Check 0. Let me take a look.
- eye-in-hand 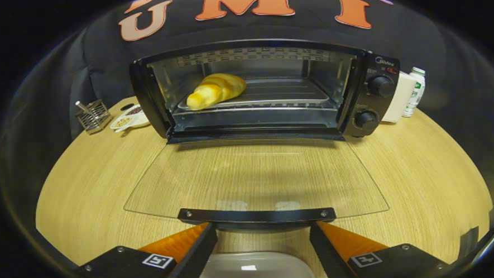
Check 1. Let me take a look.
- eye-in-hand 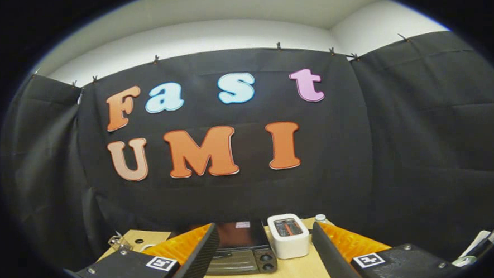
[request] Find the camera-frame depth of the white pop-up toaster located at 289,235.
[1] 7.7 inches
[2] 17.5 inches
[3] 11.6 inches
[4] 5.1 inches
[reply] 2
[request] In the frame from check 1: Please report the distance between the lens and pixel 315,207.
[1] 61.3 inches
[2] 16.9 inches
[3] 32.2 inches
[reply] 3
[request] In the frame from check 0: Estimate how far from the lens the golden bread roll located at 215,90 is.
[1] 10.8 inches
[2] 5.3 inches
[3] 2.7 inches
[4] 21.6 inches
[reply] 1
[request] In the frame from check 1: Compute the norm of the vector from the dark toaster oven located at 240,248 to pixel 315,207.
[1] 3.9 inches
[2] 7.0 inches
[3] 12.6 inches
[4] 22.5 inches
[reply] 4
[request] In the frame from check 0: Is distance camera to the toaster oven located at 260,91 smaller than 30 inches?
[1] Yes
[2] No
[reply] 1
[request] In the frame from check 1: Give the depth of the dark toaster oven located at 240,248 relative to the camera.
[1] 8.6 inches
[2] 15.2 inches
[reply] 2
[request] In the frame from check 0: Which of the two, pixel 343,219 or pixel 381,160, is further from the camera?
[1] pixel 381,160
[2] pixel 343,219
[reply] 1
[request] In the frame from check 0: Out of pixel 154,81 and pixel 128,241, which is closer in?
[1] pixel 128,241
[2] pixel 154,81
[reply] 1
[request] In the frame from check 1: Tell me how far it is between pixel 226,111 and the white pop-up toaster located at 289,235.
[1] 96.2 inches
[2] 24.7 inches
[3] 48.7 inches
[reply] 2
